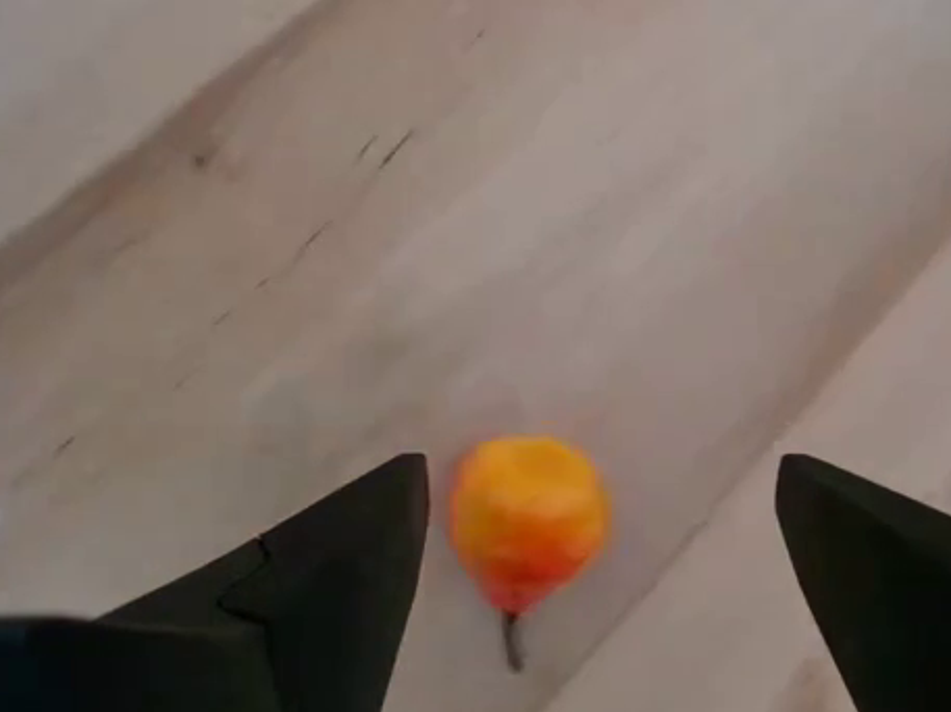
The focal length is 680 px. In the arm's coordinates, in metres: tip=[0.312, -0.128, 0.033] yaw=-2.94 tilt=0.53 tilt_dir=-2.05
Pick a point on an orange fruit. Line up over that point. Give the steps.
Orange fruit: pixel (525, 521)
Spot straight below the gripper: (577, 481)
Error right in the picture ≈ -0.009 m
Error up in the picture ≈ -0.006 m
Picture right, in the arm's axes = (cos(yaw), sin(yaw)) = (cos(-2.94), sin(-2.94)) = (-0.980, -0.200)
Picture up, in the arm's axes = (-sin(yaw), cos(yaw)) = (0.200, -0.980)
Move = error right × picture right + error up × picture up = -0.009 × (-0.980, -0.200) + (-0.006) × (0.200, -0.980) = (0.008, 0.008) m
New position = tip + move = (0.312, -0.128) + (0.008, 0.008) = (0.320, -0.120) m
Length of the move = √(0.008² + 0.008²) = 0.011 m
Already lined up (within 0.02 m)? 0.011 < 0.02, so yes
